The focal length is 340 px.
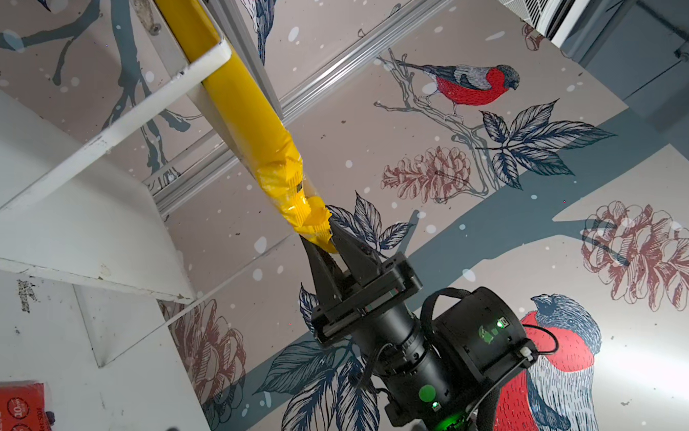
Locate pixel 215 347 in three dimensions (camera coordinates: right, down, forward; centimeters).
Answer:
(-27.7, 26.3, 68.7)

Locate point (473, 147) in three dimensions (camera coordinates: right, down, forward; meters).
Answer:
(0.244, -0.120, 0.740)

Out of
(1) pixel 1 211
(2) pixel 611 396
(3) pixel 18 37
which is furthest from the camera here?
(2) pixel 611 396

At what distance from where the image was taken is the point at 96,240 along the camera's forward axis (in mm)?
303

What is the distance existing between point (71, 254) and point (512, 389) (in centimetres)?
67.1

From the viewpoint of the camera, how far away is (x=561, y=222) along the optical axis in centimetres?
68.2

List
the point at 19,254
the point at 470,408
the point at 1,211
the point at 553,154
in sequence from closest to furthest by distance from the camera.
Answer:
1. the point at 1,211
2. the point at 19,254
3. the point at 470,408
4. the point at 553,154

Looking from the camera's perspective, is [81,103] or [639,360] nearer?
[81,103]

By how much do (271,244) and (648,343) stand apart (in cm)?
66.5

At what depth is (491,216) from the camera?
69.8 centimetres

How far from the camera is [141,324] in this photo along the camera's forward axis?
0.560m

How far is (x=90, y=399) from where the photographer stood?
1.234 feet

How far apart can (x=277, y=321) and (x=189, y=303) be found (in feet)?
0.931

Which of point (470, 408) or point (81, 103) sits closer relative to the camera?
point (470, 408)

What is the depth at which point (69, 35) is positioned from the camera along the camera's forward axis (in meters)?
0.451

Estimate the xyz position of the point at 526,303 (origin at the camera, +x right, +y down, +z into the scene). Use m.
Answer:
(0.310, 0.147, 0.652)

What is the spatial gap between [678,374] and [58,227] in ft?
2.828

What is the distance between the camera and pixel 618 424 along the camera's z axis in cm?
59.7

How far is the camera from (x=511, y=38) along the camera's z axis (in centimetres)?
79.8

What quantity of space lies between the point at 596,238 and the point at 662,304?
0.428ft

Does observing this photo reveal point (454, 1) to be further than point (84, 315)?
Yes

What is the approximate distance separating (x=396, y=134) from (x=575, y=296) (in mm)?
423

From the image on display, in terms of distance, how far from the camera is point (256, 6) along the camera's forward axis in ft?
1.989
